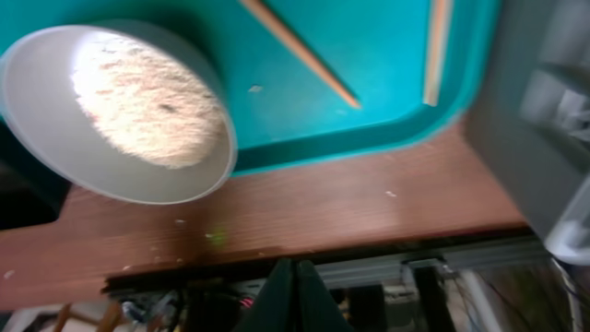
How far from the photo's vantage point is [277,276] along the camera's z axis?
7.8cm

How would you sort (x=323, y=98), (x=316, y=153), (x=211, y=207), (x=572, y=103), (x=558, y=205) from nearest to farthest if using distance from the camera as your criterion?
(x=572, y=103)
(x=558, y=205)
(x=323, y=98)
(x=316, y=153)
(x=211, y=207)

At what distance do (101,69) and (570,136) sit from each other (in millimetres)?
255

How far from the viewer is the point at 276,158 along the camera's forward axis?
0.757 feet

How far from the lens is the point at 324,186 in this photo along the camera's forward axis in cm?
27.5

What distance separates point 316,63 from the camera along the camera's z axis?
18.3 centimetres

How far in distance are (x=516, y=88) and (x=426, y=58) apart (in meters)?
0.052

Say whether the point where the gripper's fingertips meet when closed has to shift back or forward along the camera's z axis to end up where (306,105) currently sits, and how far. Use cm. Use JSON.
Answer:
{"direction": "forward", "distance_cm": 11.4}

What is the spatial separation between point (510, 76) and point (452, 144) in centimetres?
8.4

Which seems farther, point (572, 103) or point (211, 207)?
point (211, 207)

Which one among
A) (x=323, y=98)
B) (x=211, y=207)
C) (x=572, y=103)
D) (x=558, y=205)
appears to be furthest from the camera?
(x=211, y=207)

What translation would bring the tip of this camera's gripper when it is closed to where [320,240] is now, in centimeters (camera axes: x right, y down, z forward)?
(2.8, 4.8, 24.0)

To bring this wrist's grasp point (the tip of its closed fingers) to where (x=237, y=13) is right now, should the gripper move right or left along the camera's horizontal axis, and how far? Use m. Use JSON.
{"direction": "left", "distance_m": 0.032}

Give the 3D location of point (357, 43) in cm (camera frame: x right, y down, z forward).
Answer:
(3.7, -7.4, 17.9)

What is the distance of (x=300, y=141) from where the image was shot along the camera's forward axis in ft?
0.752

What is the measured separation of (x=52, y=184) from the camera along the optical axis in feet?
0.725

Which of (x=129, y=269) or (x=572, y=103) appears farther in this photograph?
(x=129, y=269)

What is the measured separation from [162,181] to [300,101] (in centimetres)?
11.4

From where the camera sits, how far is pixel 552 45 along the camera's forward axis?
0.132m

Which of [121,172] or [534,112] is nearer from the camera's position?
[534,112]

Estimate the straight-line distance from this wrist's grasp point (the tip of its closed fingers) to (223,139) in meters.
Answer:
0.128

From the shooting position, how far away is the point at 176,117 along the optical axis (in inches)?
7.68

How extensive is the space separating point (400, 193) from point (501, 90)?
0.131 metres

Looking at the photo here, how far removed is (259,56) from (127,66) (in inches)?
3.19

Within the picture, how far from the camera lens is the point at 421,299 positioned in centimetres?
32.2

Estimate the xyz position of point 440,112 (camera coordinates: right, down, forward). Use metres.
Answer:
(0.098, -0.037, 0.201)

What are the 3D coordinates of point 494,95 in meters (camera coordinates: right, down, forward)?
(0.121, -0.043, 0.180)
